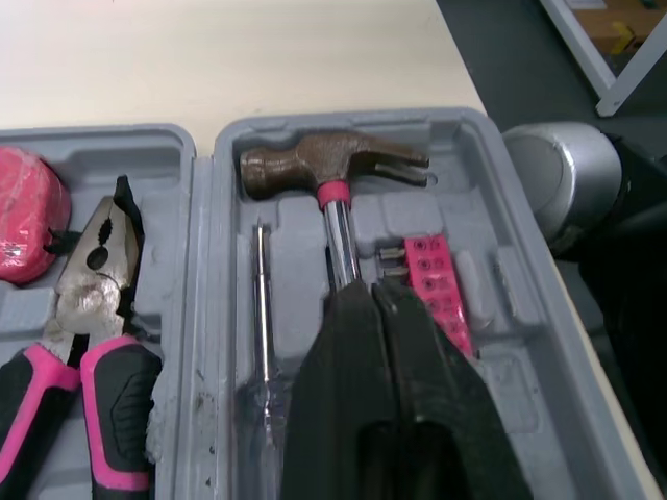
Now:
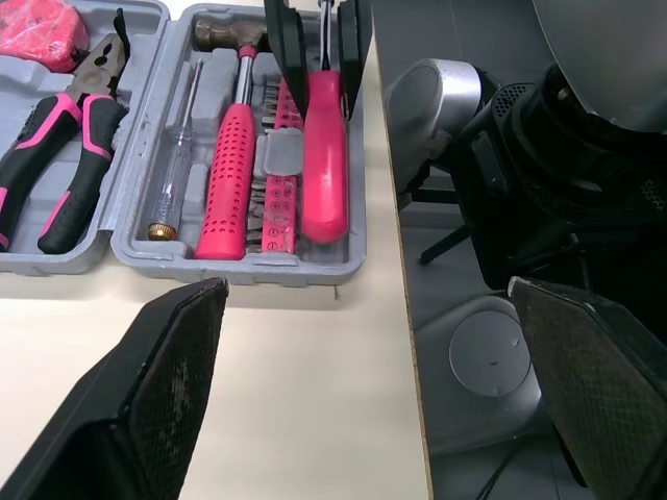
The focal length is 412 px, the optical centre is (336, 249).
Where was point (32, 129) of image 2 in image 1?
out of view
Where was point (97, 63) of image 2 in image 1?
[92, 262]
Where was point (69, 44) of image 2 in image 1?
[40, 231]
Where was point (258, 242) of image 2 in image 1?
out of view
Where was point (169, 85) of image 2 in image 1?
[226, 299]
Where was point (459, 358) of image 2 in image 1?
out of view
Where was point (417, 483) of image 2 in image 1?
out of view
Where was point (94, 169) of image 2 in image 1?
out of view
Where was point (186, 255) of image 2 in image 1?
out of view
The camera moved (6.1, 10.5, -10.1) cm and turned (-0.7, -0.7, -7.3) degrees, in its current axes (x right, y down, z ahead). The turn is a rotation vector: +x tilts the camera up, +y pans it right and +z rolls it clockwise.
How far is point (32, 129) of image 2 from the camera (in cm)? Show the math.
In image 1: out of view, so can't triangulate
Estimated depth ≈ 21.5 cm
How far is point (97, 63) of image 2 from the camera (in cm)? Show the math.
In image 1: (92, 262)
Lens distortion: small
Corrected for the turn = (92, 262) rotated by (0.7, 0.7, 7.3) degrees = (99, 226)
Shift in y = 226 − 63 = 163 px
Pixels from centre = 226 − 249 = -23 px
Depth = (focal length × move down − pixels from centre × move ahead) ÷ shift = (412 × 10.5 − (-23) × (-10.1)) ÷ 163 = (4326 − 232.3) ÷ 163 = 4093.7 ÷ 163 = 25.1 cm
